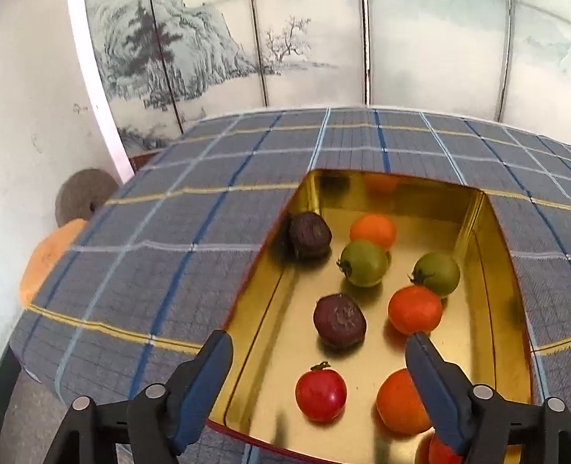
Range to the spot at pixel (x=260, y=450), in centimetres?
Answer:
about 13.2 centimetres
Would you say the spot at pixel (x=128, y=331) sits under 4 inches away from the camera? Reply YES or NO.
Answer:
NO
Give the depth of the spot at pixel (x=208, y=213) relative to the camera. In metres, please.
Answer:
about 0.329 metres
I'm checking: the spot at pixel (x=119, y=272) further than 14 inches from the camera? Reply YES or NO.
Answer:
NO
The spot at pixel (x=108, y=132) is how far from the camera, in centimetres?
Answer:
about 141.3 centimetres
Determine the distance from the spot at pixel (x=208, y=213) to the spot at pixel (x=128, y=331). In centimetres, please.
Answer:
about 16.6 centimetres
